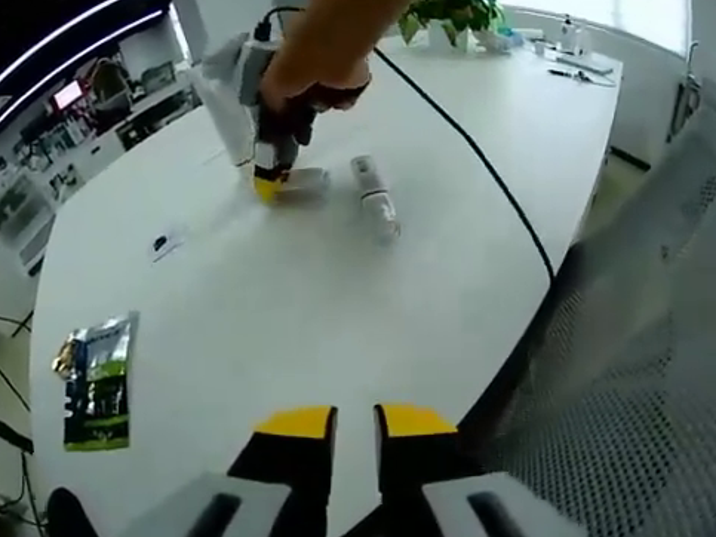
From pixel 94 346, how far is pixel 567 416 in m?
0.446

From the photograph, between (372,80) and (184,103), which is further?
(184,103)

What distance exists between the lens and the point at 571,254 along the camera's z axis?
24.5 centimetres

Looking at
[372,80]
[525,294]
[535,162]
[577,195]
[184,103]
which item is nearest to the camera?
[525,294]

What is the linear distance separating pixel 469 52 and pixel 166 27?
5356 mm

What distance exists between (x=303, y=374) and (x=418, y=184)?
241 millimetres

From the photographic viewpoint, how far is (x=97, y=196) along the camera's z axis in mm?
592

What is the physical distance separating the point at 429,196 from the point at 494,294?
0.456ft

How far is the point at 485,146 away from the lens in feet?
1.258

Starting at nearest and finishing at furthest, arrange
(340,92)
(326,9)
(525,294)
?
(326,9) < (525,294) < (340,92)

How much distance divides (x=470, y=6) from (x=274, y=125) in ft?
2.976

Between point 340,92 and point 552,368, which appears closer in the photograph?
point 552,368

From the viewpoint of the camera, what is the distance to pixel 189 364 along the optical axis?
0.771 feet

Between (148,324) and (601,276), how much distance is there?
1.428 ft

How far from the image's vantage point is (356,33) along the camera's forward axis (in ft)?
0.578

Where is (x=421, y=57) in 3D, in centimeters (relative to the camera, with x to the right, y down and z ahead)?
(21.0, -67.2, 82.1)

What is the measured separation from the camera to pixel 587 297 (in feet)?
0.663

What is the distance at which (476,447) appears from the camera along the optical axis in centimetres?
17.0

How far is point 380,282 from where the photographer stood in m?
0.261

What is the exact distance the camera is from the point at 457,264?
25.9 centimetres

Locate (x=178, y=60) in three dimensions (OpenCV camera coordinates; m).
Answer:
(-2.969, -3.477, 3.720)

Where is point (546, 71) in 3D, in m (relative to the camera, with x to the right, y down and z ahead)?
(0.541, -0.552, 0.638)

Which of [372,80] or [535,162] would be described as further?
[372,80]
